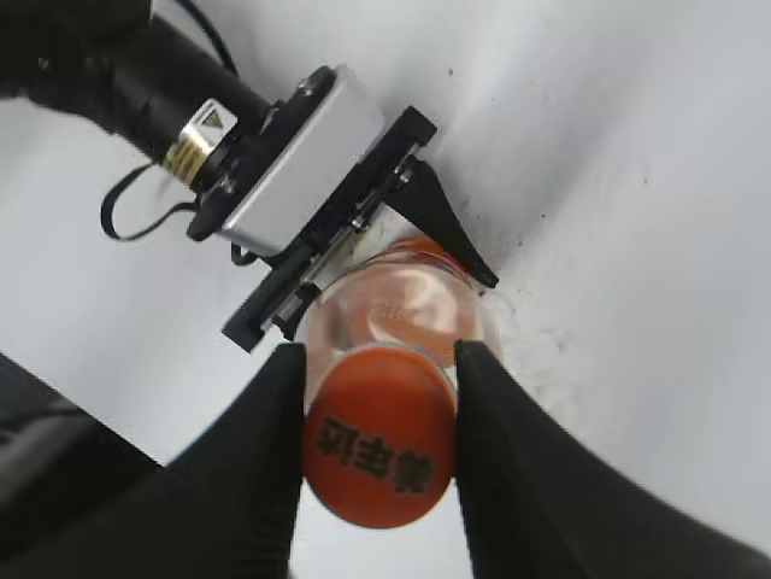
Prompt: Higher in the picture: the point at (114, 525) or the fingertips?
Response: The fingertips.

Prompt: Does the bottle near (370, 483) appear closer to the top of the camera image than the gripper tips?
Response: No.

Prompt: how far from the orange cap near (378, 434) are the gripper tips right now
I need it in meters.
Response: Around 0.020 m.

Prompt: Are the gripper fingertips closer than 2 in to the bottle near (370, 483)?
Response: Yes.

